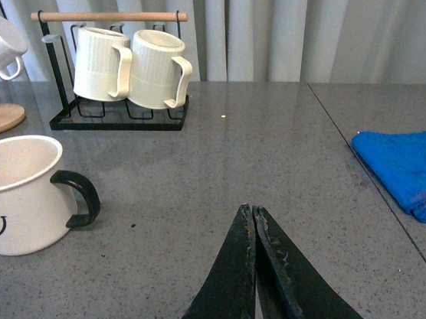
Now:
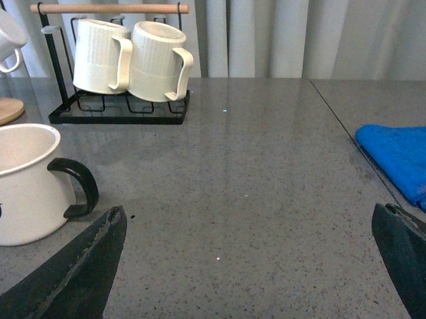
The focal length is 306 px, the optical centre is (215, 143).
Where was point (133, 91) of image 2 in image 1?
[133, 98]
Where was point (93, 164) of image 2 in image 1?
[94, 172]
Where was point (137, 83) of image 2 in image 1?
[137, 90]
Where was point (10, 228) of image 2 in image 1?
[14, 239]
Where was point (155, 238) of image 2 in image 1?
[155, 247]
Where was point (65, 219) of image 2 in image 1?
[67, 229]
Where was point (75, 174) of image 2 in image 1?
[77, 186]
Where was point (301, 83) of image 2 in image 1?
[299, 87]
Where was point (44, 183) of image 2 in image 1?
[46, 196]
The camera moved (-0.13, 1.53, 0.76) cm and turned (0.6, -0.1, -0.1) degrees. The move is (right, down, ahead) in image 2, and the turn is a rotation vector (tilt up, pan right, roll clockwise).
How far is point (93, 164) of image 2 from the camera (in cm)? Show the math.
Match in image 1: (94, 172)
Lens distortion: small
Corrected for the turn = (94, 172) rotated by (-0.6, 0.1, 0.1) degrees = (94, 175)
Shift in y = 175 − 164 = 11 px
Pixels from centre = 175 − 143 = 32 px
Depth = (focal length × move down − pixels from centre × move ahead) / shift = (306 × 1.53 − 32 × 0.76) / 11 = (468.18 − 24.32) / 11 = 443.86 / 11 = 40.4 cm
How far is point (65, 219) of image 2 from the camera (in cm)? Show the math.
Match in image 1: (67, 229)
Lens distortion: small
Corrected for the turn = (67, 229) rotated by (-0.6, 0.1, 0.1) degrees = (67, 232)
Shift in y = 232 − 219 = 13 px
Pixels from centre = 232 − 143 = 89 px
Depth = (focal length × move down − pixels from centre × move ahead) / shift = (306 × 1.53 − 89 × 0.76) / 13 = (468.18 − 67.64) / 13 = 400.54 / 13 = 30.8 cm
